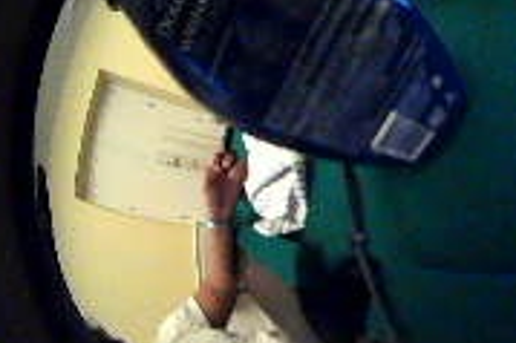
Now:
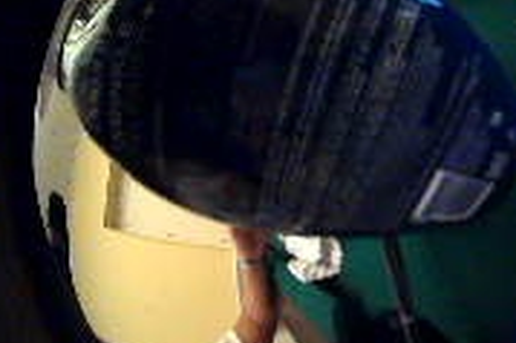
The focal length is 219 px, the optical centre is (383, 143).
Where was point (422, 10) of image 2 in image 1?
[392, 4]
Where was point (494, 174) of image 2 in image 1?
[434, 124]
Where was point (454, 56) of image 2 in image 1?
[409, 32]
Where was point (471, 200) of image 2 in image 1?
[416, 143]
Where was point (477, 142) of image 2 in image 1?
[422, 95]
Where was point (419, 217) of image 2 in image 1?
[376, 148]
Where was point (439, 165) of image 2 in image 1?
[393, 107]
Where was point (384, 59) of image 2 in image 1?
[365, 29]
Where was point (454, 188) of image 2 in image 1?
[403, 129]
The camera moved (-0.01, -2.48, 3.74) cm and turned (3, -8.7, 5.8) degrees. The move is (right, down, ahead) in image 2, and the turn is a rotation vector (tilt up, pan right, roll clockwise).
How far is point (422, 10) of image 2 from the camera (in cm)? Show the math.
Match in image 1: (392, 4)
Lens distortion: too large to triangulate
Estimated depth ≈ 5.9 cm
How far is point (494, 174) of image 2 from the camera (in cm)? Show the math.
Match in image 1: (434, 124)
Lens distortion: too large to triangulate
Estimated depth ≈ 10.1 cm
